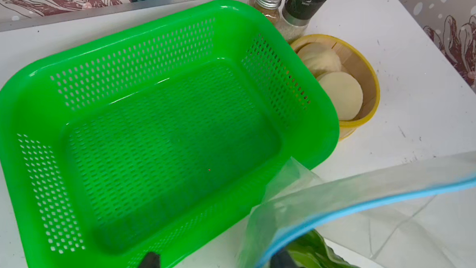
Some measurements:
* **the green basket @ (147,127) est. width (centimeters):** 26.7
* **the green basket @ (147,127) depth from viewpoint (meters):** 0.412
